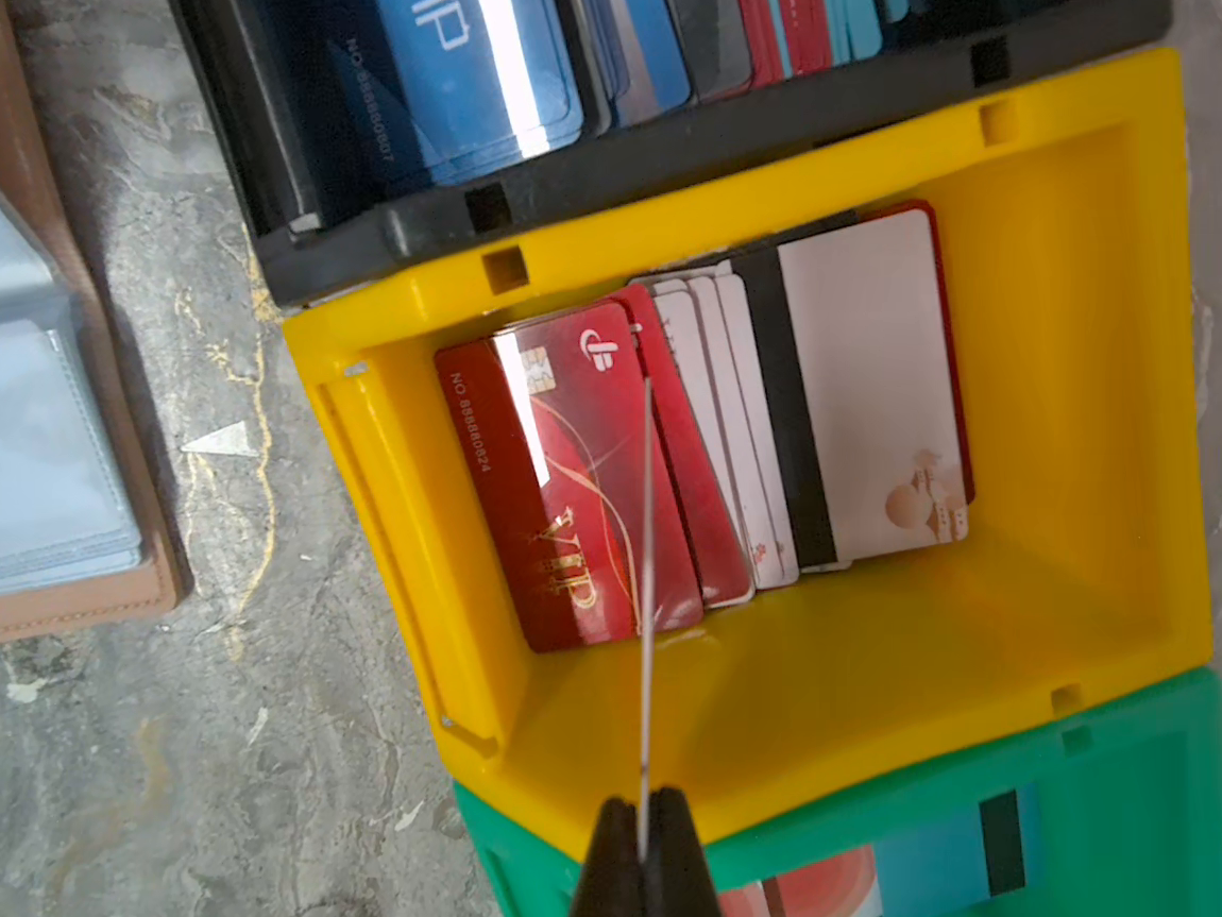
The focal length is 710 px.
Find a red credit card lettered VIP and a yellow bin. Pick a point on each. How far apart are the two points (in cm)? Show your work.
Red credit card lettered VIP: at (542, 388), depth ~ 18.7 cm
Yellow bin: at (925, 654), depth ~ 17.2 cm
Gap in the image plane ~ 11.3 cm
Depth gap = 18.7 - 17.2 = 1.5 cm
Total distance = sqrt(gap in the image plane**2 + depth gap**2) = sqrt(11.3**2 + 1.5**2) = 11.4 cm
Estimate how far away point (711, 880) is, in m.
0.076
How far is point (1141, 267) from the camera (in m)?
0.136
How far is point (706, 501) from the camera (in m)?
0.197
